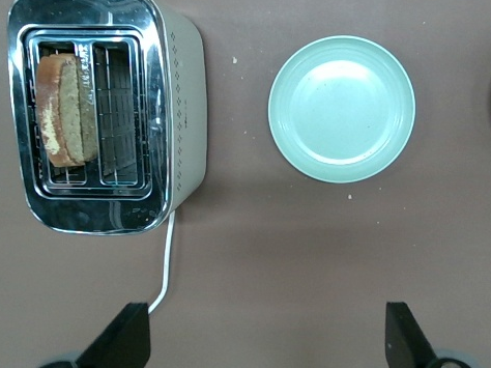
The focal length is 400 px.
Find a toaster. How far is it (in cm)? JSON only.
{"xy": [138, 50], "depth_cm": 37.8}
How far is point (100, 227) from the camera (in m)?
0.41
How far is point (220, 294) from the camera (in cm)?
61.9
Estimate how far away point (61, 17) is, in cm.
37.1
